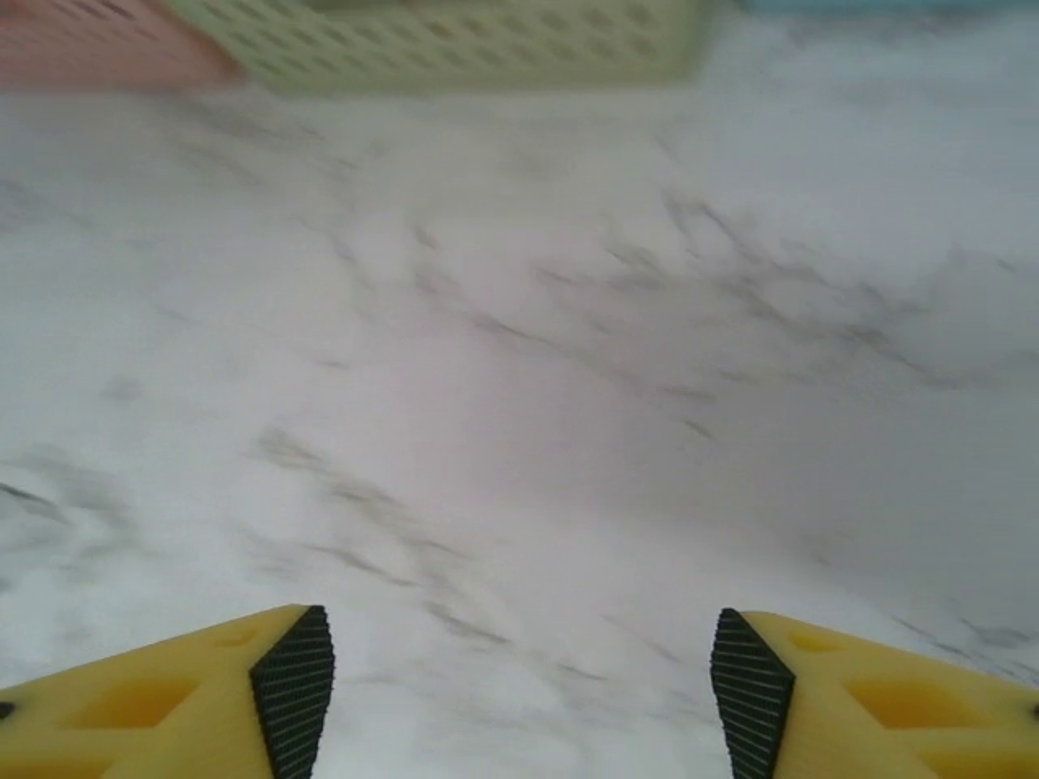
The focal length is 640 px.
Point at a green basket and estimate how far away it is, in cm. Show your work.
Position in the image: (377, 44)
Opposite edges: (224, 46), (697, 46)
Size in pixels = 697 - 224 = 473 px
True size ≈ 19.0 cm
Depth = focal length · true size / size in pixels = 640 · 19.0 / 473 = 25.7 cm
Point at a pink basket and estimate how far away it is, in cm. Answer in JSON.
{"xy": [56, 41], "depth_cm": 29.2}
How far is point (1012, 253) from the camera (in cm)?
19.7
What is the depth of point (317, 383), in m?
0.254
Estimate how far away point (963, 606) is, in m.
0.177
